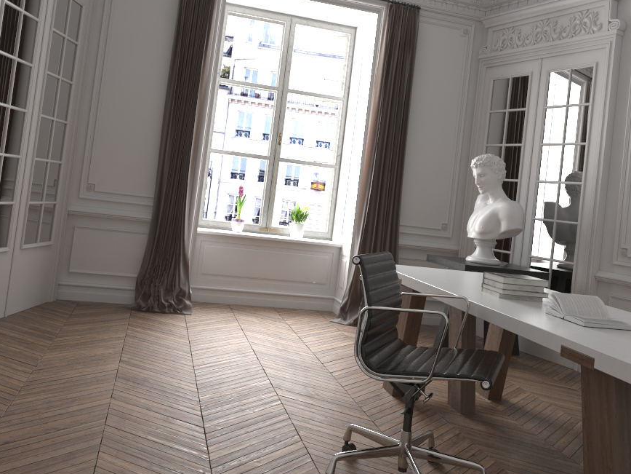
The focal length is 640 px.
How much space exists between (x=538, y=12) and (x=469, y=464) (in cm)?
445

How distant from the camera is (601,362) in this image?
2.06m

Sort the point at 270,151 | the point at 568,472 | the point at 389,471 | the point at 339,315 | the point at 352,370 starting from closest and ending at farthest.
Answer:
the point at 389,471, the point at 568,472, the point at 352,370, the point at 339,315, the point at 270,151

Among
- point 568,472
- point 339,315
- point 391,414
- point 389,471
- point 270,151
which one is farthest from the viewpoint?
point 270,151

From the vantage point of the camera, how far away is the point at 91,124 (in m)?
5.64

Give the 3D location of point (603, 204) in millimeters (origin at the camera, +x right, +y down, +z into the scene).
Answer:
(2309, -261, 5097)

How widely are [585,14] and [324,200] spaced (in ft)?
16.9

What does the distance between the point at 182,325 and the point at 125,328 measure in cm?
49

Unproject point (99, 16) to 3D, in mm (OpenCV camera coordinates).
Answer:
(-1908, -1945, 5577)

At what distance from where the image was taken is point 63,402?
325 centimetres

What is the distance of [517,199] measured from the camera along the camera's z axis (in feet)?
19.1

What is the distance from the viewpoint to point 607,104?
16.5 feet

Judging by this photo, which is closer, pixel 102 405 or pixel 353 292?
pixel 102 405

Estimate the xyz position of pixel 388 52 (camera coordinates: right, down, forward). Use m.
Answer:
(0.71, -1.78, 6.09)

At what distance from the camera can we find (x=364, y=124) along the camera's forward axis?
624 cm

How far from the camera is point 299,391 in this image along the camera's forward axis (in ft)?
12.6

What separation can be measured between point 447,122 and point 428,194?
76 cm

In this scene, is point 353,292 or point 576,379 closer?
point 576,379

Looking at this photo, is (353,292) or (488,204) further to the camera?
(353,292)

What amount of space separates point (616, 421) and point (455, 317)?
1.83 m

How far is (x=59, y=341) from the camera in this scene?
434cm

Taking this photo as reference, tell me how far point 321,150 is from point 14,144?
562 cm

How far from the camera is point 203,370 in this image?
13.3 ft
